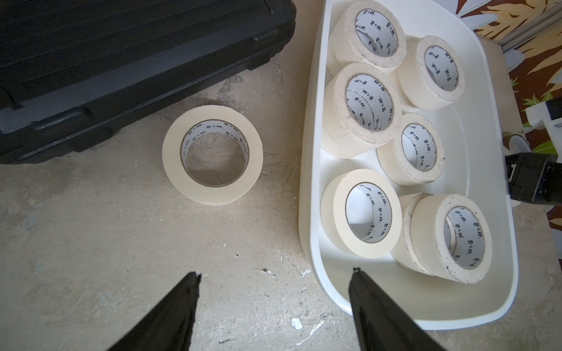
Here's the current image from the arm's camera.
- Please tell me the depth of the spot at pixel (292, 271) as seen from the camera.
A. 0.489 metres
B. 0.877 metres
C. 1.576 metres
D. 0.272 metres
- D
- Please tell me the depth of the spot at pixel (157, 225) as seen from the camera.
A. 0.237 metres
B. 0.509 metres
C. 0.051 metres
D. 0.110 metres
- A
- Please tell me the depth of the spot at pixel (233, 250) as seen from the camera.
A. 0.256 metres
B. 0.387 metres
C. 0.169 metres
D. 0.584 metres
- A
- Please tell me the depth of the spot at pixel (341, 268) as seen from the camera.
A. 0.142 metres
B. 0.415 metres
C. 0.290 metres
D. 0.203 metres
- C
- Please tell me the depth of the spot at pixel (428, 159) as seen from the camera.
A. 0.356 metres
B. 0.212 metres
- A
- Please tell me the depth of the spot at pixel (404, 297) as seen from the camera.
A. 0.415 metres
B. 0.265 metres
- B
